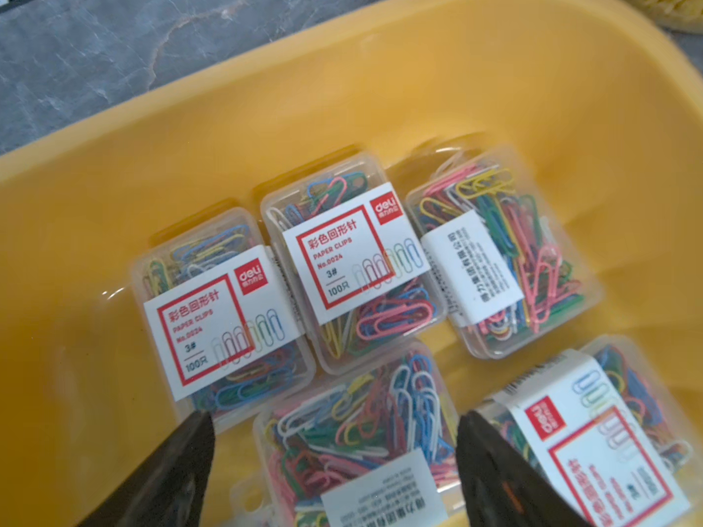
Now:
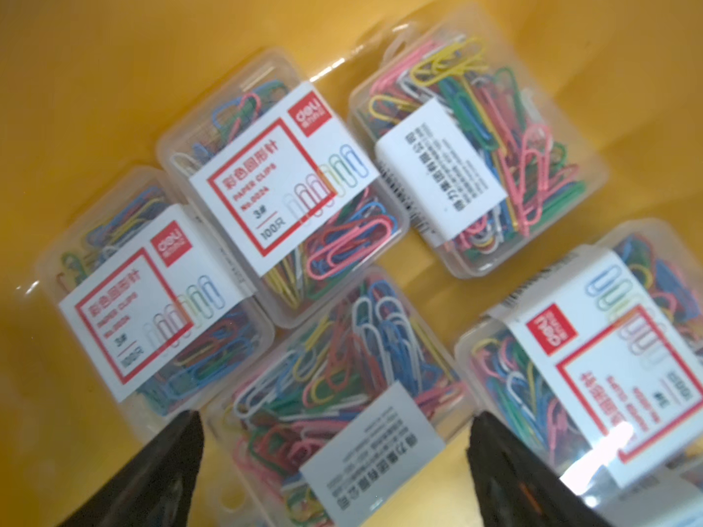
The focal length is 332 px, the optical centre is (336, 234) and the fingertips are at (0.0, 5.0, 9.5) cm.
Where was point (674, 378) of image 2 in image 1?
[643, 473]
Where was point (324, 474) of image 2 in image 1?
[340, 508]
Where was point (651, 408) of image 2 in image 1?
[625, 498]
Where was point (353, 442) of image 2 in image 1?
[371, 488]
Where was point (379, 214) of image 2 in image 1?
[423, 298]
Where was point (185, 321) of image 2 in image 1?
[248, 344]
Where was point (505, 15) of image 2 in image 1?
[532, 156]
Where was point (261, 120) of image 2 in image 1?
[348, 203]
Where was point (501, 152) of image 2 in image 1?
[520, 260]
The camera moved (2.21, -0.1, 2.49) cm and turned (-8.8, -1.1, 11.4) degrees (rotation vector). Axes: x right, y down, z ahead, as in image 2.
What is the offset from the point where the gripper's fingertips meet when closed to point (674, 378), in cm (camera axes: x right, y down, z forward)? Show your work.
Match in image 1: (643, 473)
Lens distortion: small, but non-square pixels can throw off triangulation
Depth by eye: about 8.7 cm
Right of the camera: about 8.9 cm
Down from the camera: about 3.6 cm
From the fingertips = (right, down, depth) - fingertips = (8.9, 3.6, 8.7) - (0.0, 5.0, 9.5) = (8.9, -1.4, -0.8) cm
Between the fingers? no
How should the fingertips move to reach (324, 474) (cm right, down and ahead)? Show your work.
Match in image 1: (340, 508)
Lens distortion: small
Without the rotation = (340, 508) rotated by (8.8, 1.1, -11.4) degrees = (390, 426)
Disparity in x = 390 - 324 = 66 px
Pixels from centre = 390 - 336 = 54 px
Depth = (focal length * move right - pixels from centre * move ahead) / disparity = (332 * 2.21 - 54 * 2.49) / 66 = (733.72 - 134.46) / 66 = 599.26 / 66 = 9.1 cm
Right of the camera: about -0.3 cm
Down from the camera: about 6.2 cm
From the fingertips = (right, down, depth) - fingertips = (-0.3, 6.2, 9.1) - (0.0, 5.0, 9.5) = (-0.3, 1.2, -0.4) cm
Between the fingers? yes
